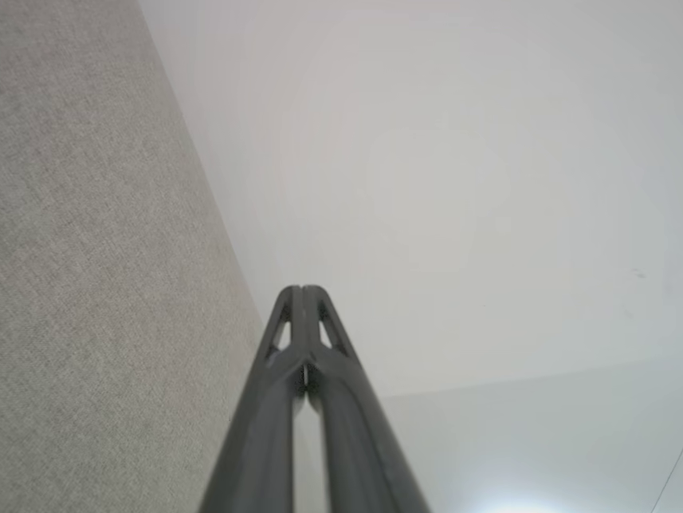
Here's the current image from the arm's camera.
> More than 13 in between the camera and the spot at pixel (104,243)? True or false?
False.
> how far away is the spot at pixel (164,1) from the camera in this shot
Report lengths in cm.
46.3 cm.
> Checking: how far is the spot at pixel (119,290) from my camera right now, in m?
0.221 m.
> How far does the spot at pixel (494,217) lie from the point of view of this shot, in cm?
60.2 cm.
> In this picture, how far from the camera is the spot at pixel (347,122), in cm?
54.4 cm.
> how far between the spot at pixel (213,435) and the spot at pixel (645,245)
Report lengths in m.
0.627 m.
